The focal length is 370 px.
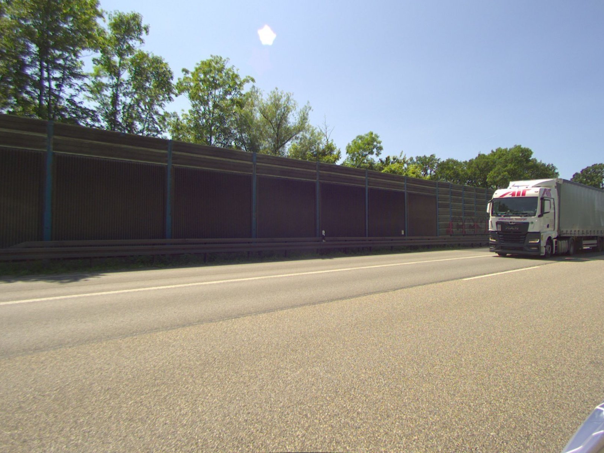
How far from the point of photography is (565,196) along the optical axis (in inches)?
766

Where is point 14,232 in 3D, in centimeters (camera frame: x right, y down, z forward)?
(-904, 17, 1193)

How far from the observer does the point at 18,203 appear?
12.0m

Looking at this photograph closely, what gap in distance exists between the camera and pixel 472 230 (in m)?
30.8

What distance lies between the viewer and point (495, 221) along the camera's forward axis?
759 inches

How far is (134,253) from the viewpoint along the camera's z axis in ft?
42.4

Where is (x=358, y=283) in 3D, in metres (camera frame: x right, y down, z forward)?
(1.44, 1.41, 9.61)

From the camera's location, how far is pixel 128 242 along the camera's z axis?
13048 millimetres

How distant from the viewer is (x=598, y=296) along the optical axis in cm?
787

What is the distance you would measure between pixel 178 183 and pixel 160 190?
0.77 metres

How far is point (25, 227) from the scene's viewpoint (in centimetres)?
1211

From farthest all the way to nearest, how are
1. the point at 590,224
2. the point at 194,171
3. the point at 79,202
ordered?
the point at 590,224 → the point at 194,171 → the point at 79,202

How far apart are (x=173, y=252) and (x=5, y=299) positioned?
6.44 meters

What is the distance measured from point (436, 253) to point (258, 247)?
397 inches

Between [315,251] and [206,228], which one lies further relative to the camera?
[315,251]

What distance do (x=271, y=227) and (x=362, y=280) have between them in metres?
8.61

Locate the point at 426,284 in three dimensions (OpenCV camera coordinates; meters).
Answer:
(3.18, 1.42, 9.51)

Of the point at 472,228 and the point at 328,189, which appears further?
the point at 472,228

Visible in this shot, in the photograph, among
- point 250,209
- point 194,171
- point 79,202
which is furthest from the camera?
point 250,209

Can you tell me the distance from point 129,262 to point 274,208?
7.04 meters

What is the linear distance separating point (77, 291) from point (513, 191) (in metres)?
19.1

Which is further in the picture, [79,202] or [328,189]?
[328,189]

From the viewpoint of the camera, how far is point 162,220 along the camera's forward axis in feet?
48.7
